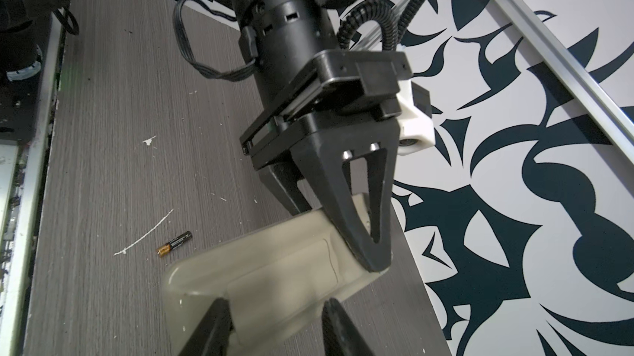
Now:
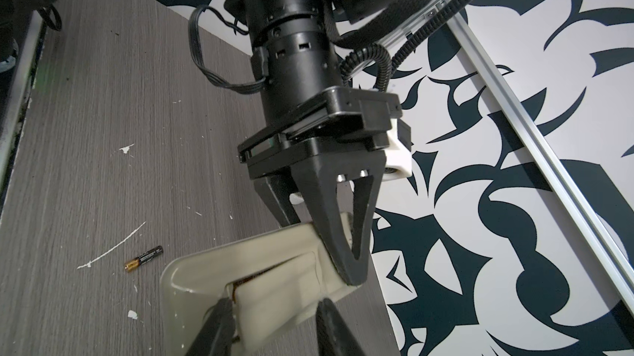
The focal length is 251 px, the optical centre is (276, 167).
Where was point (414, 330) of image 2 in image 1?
[456, 308]
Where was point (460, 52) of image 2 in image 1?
[489, 4]
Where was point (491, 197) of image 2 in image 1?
[537, 159]
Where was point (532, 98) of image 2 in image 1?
[582, 42]
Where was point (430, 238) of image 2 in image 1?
[468, 210]
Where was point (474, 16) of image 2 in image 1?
out of view
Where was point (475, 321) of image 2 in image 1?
[526, 295]
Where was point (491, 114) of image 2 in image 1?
[531, 68]
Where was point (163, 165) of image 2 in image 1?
[186, 154]
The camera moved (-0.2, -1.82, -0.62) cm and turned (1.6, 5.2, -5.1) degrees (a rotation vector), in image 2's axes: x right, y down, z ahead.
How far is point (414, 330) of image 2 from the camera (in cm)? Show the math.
In image 1: (456, 308)
Lens distortion: small, but non-square pixels can throw off triangulation
Estimated depth ≈ 62.1 cm
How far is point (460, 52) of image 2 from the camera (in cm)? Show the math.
In image 1: (489, 4)
Lens distortion: small, but non-square pixels can throw off triangulation
Estimated depth ≈ 63.1 cm
